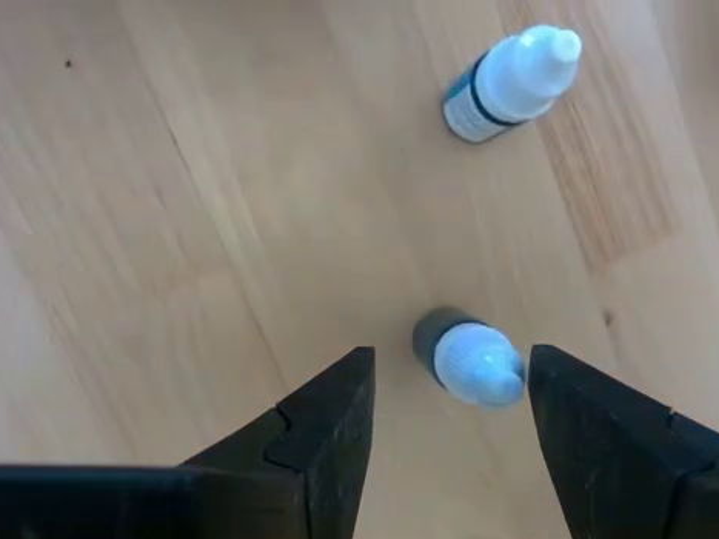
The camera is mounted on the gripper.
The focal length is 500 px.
how wide the small bottle seen at x=508, y=87 is? Answer in a sentence.
=> It measures about 1.9cm.
What depth would a depth sensor at the camera report for the pale white cap seen at x=478, y=362? Tell me briefly.
=> Roughly 11.7cm from the viewpoint.
